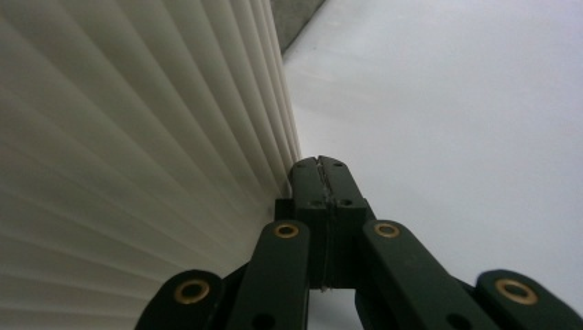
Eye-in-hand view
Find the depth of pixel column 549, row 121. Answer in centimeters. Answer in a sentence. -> I'd say 12.6cm.
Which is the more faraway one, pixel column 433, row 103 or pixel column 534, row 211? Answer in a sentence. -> Pixel column 433, row 103 lies farther out.
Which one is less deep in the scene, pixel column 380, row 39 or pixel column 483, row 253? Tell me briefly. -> Pixel column 483, row 253, I think.
